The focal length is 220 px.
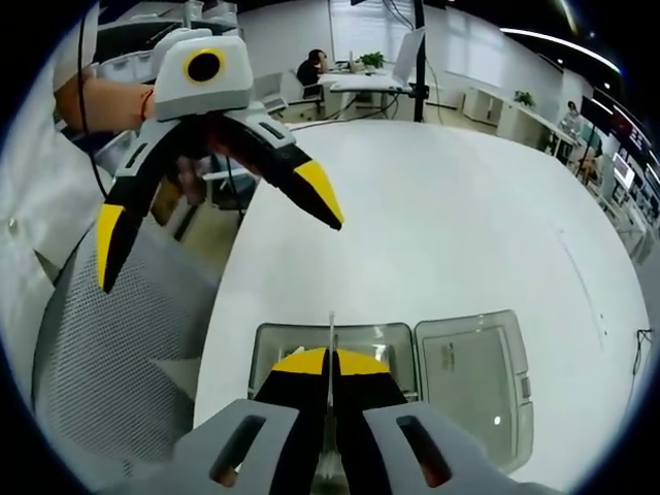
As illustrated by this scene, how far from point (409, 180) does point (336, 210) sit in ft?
0.862

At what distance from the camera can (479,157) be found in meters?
0.412

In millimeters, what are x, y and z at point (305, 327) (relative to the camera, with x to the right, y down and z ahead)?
(-18, 55, 155)

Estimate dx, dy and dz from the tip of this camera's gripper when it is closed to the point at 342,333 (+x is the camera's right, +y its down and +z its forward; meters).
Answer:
(0.005, -0.001, 0.030)

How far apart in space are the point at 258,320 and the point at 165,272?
0.113 metres

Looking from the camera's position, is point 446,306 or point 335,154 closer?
point 446,306

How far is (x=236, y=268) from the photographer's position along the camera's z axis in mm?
248

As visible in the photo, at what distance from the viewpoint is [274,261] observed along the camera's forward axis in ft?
0.825

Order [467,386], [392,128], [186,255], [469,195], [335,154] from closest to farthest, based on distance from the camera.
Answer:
[467,386]
[186,255]
[469,195]
[335,154]
[392,128]

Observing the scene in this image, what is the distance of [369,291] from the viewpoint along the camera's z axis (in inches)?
8.56

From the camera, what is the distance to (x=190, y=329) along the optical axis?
19.4cm

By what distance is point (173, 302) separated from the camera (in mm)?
184

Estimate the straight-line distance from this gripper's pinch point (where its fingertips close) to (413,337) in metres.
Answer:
0.060

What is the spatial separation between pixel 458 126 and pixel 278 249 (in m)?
3.848

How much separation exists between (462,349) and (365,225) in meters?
0.189

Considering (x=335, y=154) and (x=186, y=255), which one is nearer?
(x=186, y=255)

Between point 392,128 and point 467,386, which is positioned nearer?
point 467,386

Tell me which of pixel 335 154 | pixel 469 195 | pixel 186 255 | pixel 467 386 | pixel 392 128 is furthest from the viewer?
pixel 392 128

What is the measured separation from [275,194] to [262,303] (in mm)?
195

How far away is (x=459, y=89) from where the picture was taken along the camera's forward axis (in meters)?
3.005

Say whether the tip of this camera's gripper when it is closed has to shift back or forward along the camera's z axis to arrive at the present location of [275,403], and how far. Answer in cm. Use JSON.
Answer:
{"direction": "back", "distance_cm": 6.8}

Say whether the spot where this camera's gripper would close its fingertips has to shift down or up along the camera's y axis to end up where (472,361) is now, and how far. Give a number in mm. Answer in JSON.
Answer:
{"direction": "down", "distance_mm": 29}

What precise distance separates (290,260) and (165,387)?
0.208 metres

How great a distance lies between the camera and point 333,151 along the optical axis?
16.89 inches

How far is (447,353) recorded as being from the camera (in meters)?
0.144

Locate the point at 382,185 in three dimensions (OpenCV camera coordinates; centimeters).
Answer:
(8.3, -11.0, 33.6)

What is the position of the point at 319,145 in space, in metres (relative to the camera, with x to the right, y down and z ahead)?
(-0.026, -0.242, 0.453)
